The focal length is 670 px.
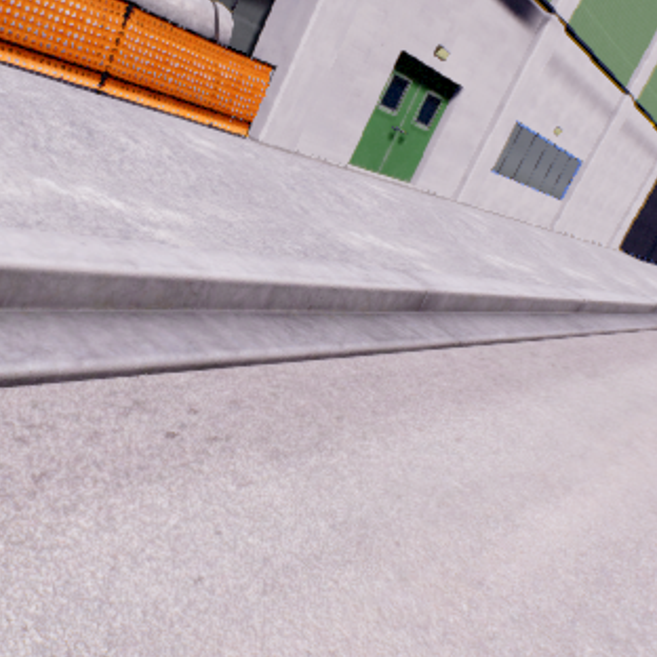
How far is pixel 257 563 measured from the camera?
7.12ft

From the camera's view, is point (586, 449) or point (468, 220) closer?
point (586, 449)

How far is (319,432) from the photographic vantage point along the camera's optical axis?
3.10 m

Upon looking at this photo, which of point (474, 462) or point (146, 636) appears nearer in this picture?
point (146, 636)

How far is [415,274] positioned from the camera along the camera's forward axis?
225 inches

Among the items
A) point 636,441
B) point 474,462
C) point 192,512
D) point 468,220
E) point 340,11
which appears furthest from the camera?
point 468,220

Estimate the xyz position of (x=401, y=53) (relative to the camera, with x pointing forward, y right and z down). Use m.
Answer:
(13.06, 1.44, -5.52)

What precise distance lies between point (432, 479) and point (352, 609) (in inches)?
43.7

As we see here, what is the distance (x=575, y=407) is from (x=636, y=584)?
2.24 meters

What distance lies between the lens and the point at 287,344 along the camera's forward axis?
12.0 ft

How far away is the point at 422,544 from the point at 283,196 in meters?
6.58

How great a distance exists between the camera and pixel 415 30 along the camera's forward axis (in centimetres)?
1269

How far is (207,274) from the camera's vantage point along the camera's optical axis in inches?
133

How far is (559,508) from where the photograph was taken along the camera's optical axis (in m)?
3.61

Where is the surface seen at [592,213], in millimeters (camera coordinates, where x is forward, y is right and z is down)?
(27235, 10091, -4637)

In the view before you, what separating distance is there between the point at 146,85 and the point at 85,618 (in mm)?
8332

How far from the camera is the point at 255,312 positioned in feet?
12.6

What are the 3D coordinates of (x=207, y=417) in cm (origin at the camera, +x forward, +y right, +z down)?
(275, -50, 34)

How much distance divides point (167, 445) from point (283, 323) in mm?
1547

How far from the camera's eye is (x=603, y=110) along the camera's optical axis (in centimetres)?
2231

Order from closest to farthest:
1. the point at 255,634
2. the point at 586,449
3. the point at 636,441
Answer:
the point at 255,634, the point at 586,449, the point at 636,441

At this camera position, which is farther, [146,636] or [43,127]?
[43,127]

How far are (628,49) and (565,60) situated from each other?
4.35m
